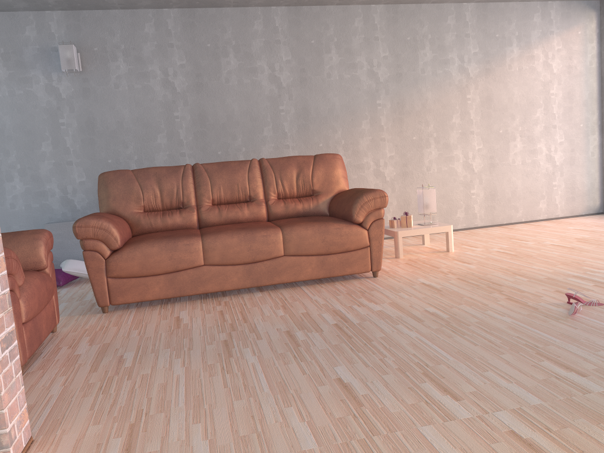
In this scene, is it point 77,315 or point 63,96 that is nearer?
point 77,315

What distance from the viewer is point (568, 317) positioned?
2635 mm

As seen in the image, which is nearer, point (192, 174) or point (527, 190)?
point (192, 174)

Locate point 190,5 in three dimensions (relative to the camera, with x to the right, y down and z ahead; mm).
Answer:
(-1056, -2103, 4967)

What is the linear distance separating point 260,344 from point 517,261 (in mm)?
2388

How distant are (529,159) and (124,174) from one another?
4.44 meters

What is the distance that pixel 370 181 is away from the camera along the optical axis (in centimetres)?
562

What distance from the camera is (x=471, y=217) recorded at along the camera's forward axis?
592 cm

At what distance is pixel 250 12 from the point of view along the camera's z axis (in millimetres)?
5185

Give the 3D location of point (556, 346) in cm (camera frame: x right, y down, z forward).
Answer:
(110, 52, 227)

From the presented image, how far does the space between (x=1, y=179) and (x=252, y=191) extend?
2.44 meters

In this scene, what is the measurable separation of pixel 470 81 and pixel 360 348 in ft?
14.0

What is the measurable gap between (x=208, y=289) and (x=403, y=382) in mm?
1893

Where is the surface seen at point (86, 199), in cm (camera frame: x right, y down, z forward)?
(-207, -26, 502)

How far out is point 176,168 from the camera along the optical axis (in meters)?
4.30

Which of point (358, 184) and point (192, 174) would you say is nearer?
point (192, 174)

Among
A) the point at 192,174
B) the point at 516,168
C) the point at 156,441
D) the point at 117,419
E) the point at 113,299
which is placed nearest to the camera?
the point at 156,441

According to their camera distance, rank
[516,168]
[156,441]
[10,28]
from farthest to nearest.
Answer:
[516,168] > [10,28] > [156,441]

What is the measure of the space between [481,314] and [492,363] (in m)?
0.69

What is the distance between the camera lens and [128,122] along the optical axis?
5.04 metres

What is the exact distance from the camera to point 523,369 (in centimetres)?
206

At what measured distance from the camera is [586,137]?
6142mm

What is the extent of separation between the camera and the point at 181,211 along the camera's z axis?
4.16 meters
